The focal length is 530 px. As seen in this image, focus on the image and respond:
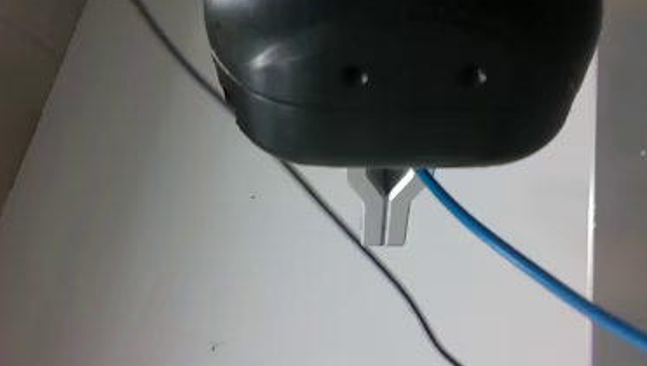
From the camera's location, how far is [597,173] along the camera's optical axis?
0.354 m

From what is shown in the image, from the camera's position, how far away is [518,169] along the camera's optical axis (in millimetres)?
384

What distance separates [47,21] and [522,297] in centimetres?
91.6

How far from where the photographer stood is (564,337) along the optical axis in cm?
32.4

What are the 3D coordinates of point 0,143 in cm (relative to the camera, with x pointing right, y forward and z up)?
(-53.9, 91.6, 6.5)

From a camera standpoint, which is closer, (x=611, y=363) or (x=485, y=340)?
(x=611, y=363)

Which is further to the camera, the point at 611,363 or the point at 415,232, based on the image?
the point at 415,232

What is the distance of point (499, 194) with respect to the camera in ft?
1.258

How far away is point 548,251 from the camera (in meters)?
0.349

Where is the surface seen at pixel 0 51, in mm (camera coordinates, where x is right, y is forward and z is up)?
(-519, 886, 211)

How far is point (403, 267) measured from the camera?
1.307 ft

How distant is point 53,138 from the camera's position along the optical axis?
3.097 feet

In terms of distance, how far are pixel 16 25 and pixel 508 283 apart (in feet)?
2.916

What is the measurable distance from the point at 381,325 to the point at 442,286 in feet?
0.362

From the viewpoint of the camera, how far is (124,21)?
950mm

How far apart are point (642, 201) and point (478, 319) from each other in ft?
0.426

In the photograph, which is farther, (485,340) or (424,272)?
(424,272)

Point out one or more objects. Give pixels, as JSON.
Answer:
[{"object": "cable", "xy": [515, 257]}]
